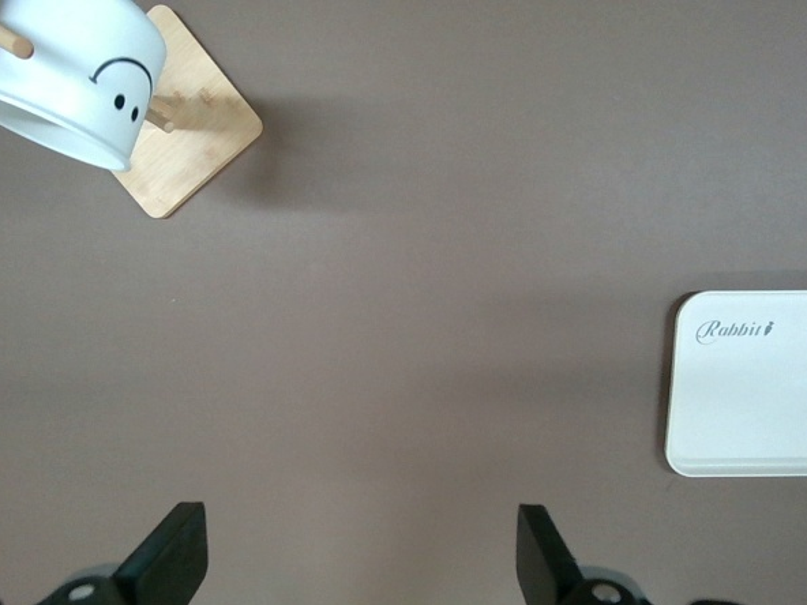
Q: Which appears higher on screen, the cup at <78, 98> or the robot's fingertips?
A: the cup at <78, 98>
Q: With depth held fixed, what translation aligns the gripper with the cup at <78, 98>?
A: 166 mm left / 180 mm up
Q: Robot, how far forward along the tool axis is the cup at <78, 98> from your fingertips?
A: ~142 mm
